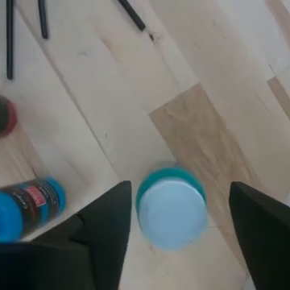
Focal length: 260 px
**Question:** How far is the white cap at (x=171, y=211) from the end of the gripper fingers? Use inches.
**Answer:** 0.5in.

